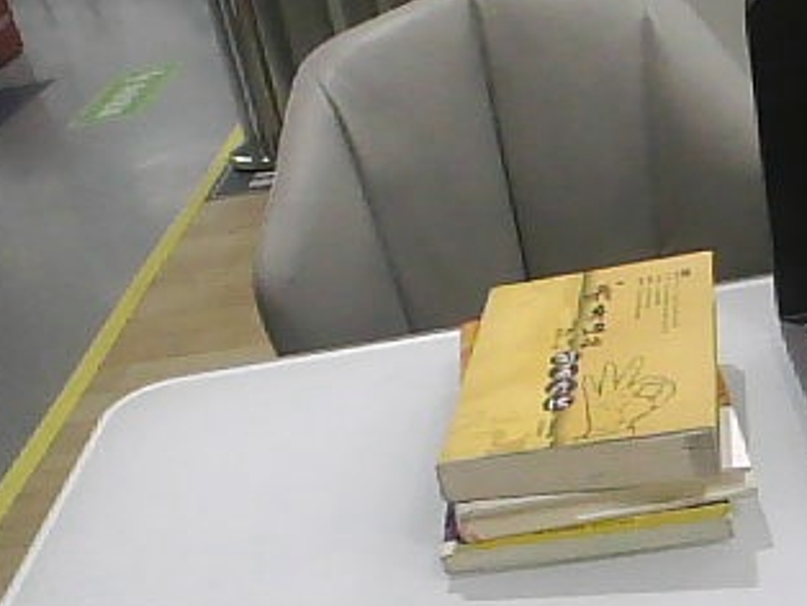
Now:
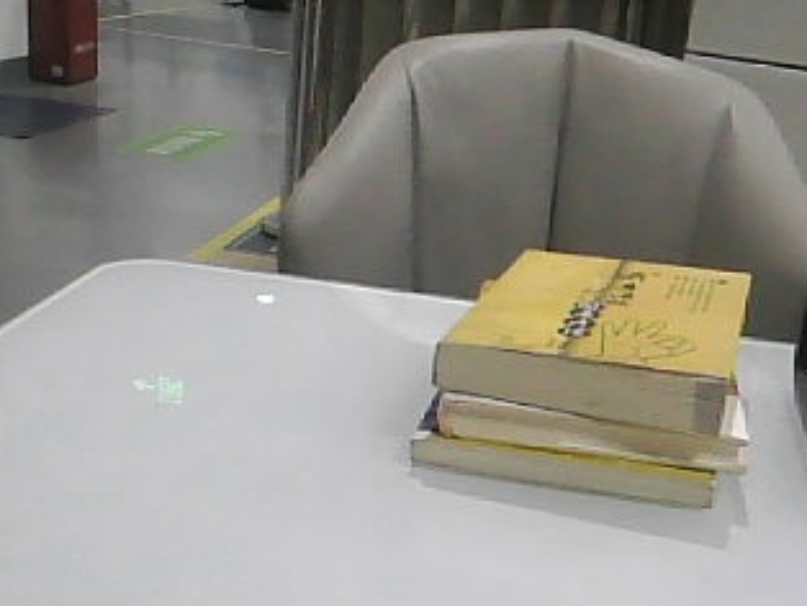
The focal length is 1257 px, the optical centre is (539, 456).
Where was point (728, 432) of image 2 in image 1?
[729, 464]
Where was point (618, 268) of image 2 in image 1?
[583, 285]
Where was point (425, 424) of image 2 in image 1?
[449, 534]
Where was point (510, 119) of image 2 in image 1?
[436, 96]
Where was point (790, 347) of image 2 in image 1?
[768, 283]
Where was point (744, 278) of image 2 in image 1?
[704, 259]
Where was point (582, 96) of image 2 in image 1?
[499, 51]
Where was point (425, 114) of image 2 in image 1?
[353, 123]
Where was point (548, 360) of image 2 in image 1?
[542, 454]
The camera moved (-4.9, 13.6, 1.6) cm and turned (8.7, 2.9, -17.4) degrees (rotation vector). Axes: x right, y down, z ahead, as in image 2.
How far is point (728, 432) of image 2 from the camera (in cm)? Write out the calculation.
In image 1: (729, 464)
Lens distortion: small
Without the rotation = (729, 464) rotated by (-8.7, -2.9, 17.4) degrees = (628, 701)
Shift in y = 701 - 432 = 269 px
Pixels from centre = 701 - 456 = 245 px
Depth = (focal length * move down - pixels from centre * move ahead) / shift = (1257 * 13.6 - 245 * 1.6) / 269 = (17095.2 - 392) / 269 = 16703.2 / 269 = 62.1 cm
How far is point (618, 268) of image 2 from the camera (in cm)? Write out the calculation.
In image 1: (583, 285)
Lens distortion: small
Without the rotation = (583, 285) rotated by (-8.7, -2.9, 17.4) degrees = (540, 485)
Shift in y = 485 - 268 = 217 px
Pixels from centre = 485 - 456 = 29 px
Depth = (focal length * move down - pixels from centre * move ahead) / shift = (1257 * 13.6 - 29 * 1.6) / 217 = (17095.2 - 46.4) / 217 = 17048.8 / 217 = 78.6 cm
